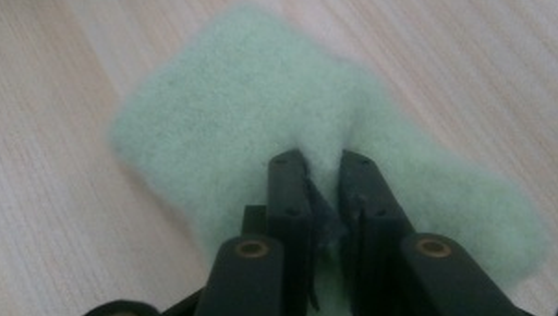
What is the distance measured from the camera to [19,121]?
13.0 cm

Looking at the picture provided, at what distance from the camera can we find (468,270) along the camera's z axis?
0.063 m

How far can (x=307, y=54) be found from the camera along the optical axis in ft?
0.374

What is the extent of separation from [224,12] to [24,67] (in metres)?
0.070

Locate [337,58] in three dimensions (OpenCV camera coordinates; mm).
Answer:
(18, -31, 123)

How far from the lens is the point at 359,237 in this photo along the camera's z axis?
76 mm

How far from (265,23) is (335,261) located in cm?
7.8

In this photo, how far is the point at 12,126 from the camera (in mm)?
130

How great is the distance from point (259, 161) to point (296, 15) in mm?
58

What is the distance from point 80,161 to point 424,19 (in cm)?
11.8

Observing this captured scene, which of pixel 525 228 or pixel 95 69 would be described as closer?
pixel 525 228

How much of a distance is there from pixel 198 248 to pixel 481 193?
7.5 cm

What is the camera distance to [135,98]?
12.9 cm

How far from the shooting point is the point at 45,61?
13.4cm

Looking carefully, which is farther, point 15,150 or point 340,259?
point 15,150

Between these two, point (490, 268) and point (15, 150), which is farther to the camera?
point (15, 150)

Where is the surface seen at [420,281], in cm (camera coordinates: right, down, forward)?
(2.2, 1.9, 6.1)

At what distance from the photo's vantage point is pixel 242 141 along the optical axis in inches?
3.99

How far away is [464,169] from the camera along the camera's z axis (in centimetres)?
9.8

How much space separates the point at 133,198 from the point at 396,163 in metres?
0.077

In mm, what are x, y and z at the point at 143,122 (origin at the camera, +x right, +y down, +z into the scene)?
(-43, -11, 126)
